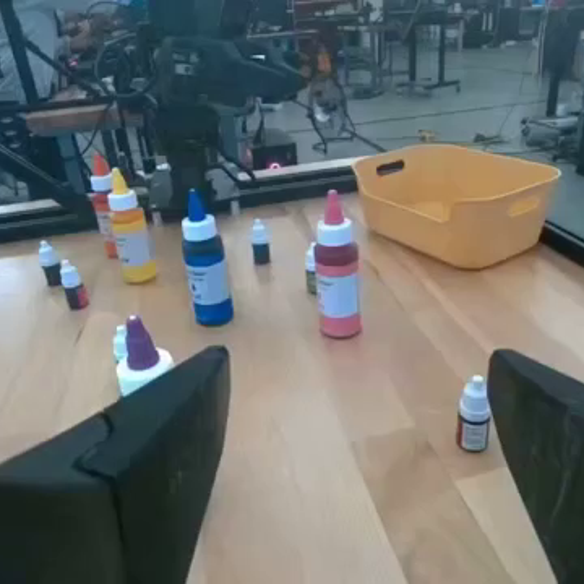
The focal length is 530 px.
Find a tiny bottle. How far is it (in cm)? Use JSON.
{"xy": [474, 412], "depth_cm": 29.7}
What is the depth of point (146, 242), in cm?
53.3
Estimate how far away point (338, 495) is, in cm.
28.6
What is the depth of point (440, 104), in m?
3.743
